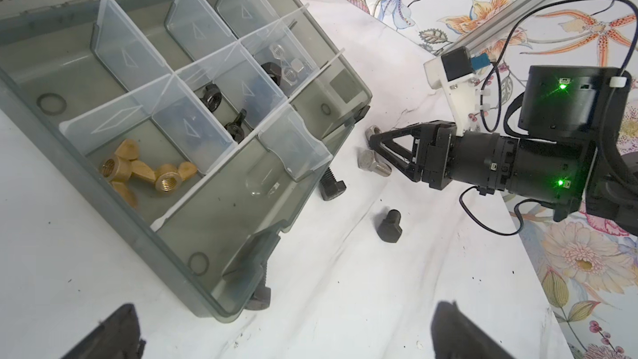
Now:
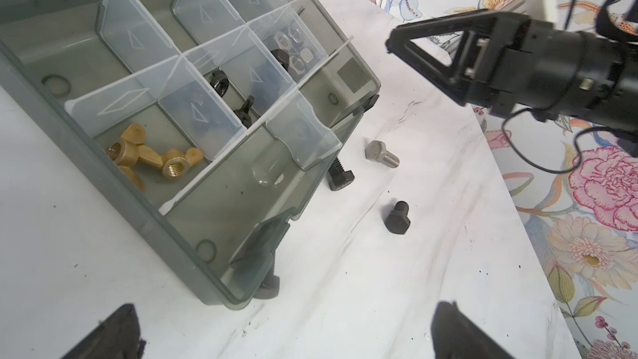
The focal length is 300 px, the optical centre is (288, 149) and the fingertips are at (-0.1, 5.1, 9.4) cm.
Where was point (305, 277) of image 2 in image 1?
[297, 288]
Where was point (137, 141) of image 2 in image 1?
[131, 157]
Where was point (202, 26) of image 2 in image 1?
[196, 42]
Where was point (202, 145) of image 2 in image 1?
[195, 158]
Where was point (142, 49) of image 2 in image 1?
[136, 67]
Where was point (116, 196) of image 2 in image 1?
[109, 213]
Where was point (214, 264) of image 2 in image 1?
[206, 276]
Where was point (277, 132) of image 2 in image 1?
[269, 143]
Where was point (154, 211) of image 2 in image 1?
[145, 227]
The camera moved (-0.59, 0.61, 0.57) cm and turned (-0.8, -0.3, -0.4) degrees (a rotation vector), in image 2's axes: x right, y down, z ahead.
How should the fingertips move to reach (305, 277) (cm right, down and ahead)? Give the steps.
In image 1: (297, 288)
Lens distortion: small
With the camera's turn undone = (297, 288) rotated by (0.8, 0.3, 0.4) degrees = (298, 283)
Disparity in x = 298 − 305 = -7 px, too small to triangulate
Depth ≈ 25.3 cm
Right of the camera ≈ 1.5 cm
Down from the camera ≈ 10.1 cm
From the fingertips = (right, down, depth) − fingertips = (1.5, 10.1, 25.3) − (-0.1, 5.1, 9.4) = (1.6, 5.0, 15.9) cm
Between the fingers? no
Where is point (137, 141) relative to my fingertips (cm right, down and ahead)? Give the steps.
In image 1: (131, 157)
Lens distortion: small, but non-square pixels can throw off triangulation
Depth ≈ 20.4 cm
Right of the camera = (x − centre x) × depth ÷ focal length = (137 − 288) × 20.4 ÷ 300 = -10.3 cm
Down from the camera = (y − centre y) × depth ÷ focal length = (141 − 149) × 20.4 ÷ 300 = -0.5 cm
From the fingertips = (right, down, depth) − fingertips = (-10.3, -0.5, 20.4) − (-0.1, 5.1, 9.4) = (-10.2, -5.6, 11.0) cm
Between the fingers? no
